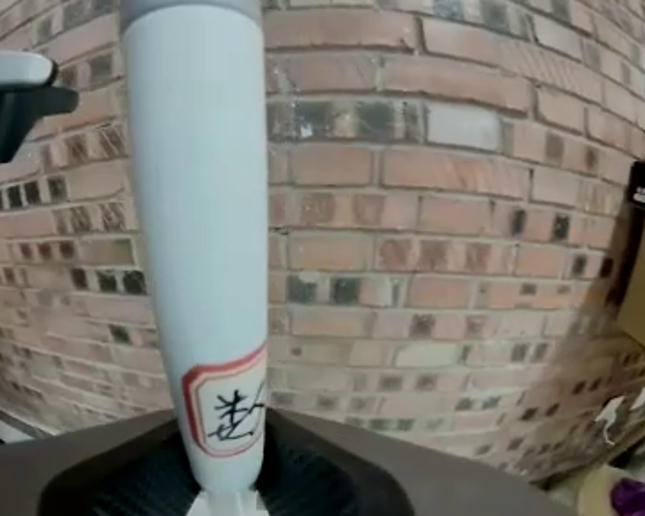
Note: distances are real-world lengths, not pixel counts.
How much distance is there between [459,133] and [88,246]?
0.605m

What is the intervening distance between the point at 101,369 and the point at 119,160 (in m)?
0.470

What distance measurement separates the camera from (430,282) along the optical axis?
0.425 m

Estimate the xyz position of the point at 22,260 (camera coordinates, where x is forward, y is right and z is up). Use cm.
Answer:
(33.9, -61.2, 0.7)

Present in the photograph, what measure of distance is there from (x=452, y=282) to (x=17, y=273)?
0.857 meters

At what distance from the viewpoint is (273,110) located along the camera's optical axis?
12.99 inches

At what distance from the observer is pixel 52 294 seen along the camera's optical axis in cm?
37.2

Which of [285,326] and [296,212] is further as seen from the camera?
[285,326]

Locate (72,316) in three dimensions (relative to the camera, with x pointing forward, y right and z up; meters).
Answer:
(0.391, -0.505, -0.119)

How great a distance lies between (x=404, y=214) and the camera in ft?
1.278

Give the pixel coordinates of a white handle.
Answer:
(194, 183)

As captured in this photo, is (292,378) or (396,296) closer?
(396,296)

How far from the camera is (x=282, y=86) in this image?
322mm

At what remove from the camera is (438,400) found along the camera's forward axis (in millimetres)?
509

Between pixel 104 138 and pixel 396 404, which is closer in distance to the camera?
pixel 104 138

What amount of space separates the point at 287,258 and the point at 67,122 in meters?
0.426

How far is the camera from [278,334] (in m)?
0.434

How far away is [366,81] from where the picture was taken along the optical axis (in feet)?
1.086
